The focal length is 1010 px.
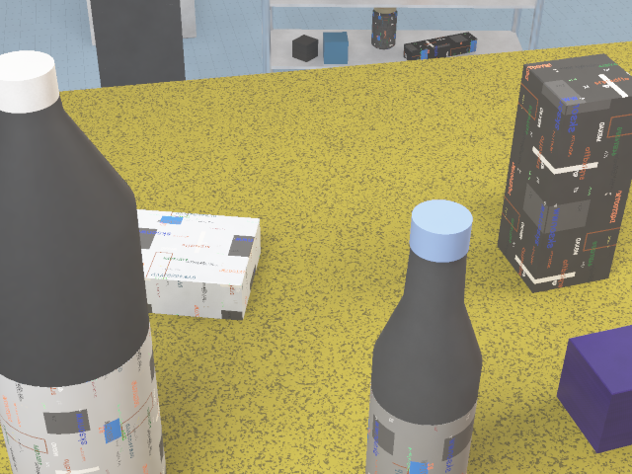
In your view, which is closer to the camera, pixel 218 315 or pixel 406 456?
pixel 406 456

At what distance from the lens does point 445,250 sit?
0.49m

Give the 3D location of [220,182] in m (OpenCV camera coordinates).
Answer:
(-0.089, -0.051, 0.944)

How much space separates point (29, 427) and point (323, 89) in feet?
2.12

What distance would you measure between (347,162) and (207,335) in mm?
276

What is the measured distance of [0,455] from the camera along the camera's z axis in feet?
2.20

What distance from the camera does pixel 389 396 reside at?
542mm

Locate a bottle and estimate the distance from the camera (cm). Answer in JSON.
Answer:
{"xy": [427, 355], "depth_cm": 52.3}

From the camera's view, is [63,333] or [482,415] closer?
[63,333]

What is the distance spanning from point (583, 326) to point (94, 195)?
0.45 m

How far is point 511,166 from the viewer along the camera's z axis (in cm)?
81.5

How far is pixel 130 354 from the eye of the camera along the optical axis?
522mm

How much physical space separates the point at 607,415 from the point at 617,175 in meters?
0.20

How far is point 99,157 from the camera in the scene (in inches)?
19.01

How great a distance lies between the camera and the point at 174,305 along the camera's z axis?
0.78 metres

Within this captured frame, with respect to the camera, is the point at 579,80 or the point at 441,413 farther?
the point at 579,80

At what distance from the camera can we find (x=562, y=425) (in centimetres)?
70.0

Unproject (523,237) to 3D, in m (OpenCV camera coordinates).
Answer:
(0.168, 0.000, 0.814)
